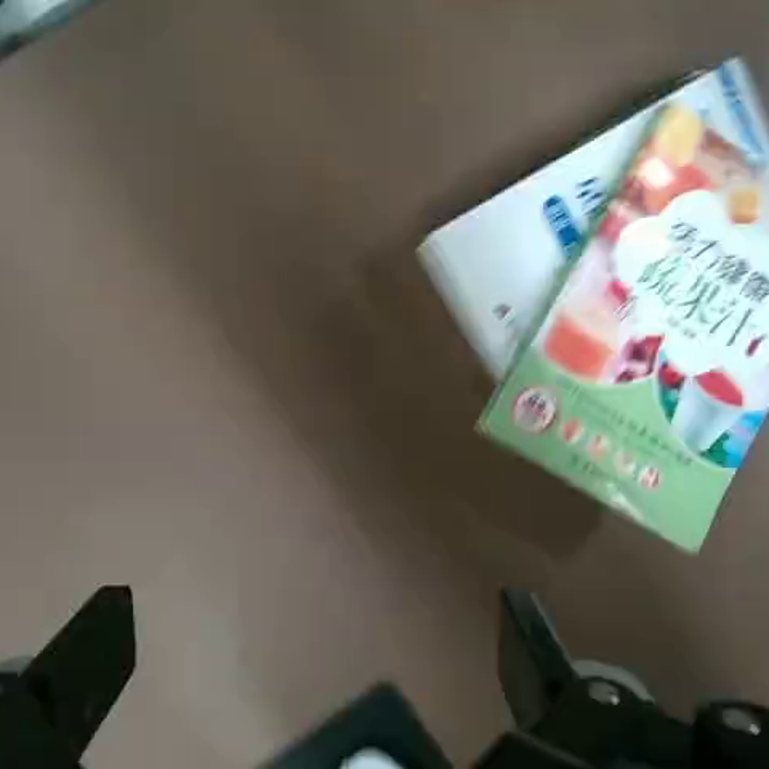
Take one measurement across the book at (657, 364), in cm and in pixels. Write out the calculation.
True span ~ 24.8 cm
Opposite edges: (585, 489), (766, 178)
Span in pixels = sqrt((766 - 585)**2 + (489 - 178)**2) = 360 px
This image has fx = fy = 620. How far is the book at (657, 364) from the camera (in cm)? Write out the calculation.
Depth = focal length * true span / span in pixels = 620 * 24.8 / 360 = 42.7 cm
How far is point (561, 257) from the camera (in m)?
0.409
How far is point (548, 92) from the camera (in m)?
0.438
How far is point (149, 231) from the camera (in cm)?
40.5
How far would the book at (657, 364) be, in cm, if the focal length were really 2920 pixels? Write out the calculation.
Depth = focal length * true span / span in pixels = 2920 * 24.8 / 360 = 201.2 cm
